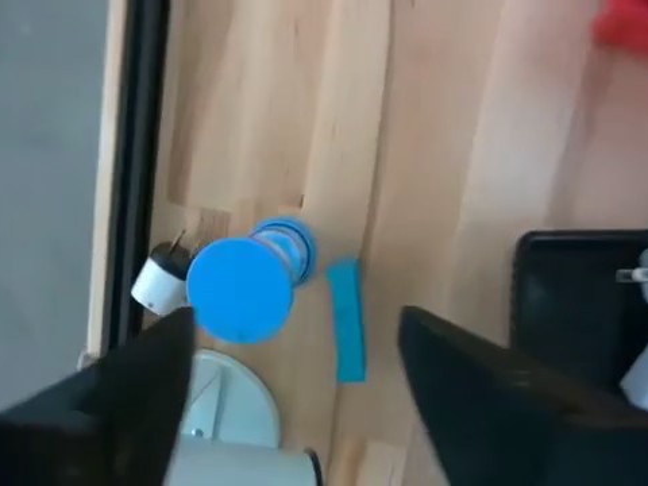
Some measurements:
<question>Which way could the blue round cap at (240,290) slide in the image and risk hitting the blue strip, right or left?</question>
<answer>right</answer>
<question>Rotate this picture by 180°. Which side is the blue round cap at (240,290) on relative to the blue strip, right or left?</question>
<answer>right</answer>
